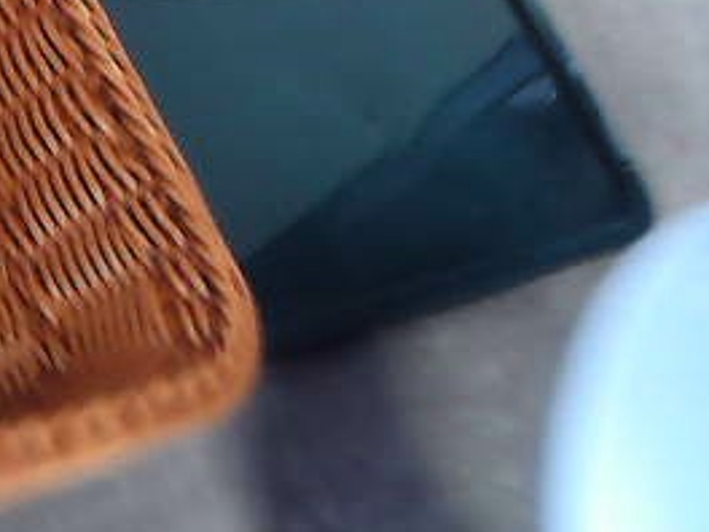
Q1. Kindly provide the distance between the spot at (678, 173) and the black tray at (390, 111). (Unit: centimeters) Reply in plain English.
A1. Best guess: 17.3cm.

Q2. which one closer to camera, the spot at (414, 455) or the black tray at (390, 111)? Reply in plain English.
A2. Looks like the spot at (414, 455).

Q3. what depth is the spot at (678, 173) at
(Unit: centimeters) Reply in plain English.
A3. 61.5cm or so.

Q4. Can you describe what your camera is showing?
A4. An orange-brown woven item sits at the left beside a dark, glossy, flat object with a rounded corner, on a greyish surface, with a pale blue-white rounded shape at the right edge.

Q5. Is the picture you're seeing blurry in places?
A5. Yes, parts of the picture are blurry.

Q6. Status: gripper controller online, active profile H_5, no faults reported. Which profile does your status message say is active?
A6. Profile H_5.

